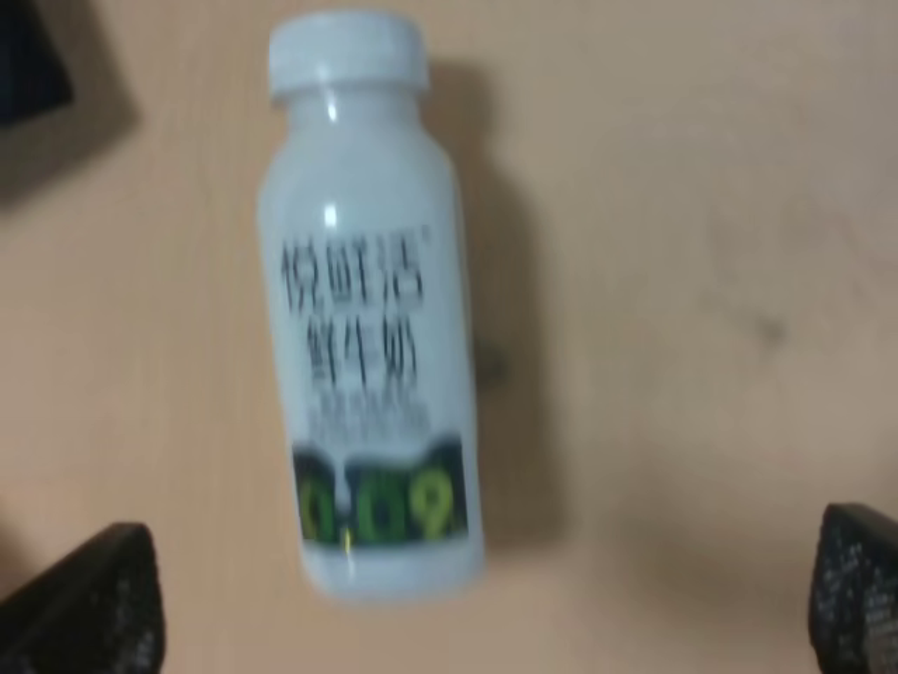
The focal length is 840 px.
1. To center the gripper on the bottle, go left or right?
left
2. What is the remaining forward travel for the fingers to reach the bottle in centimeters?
9.4 cm
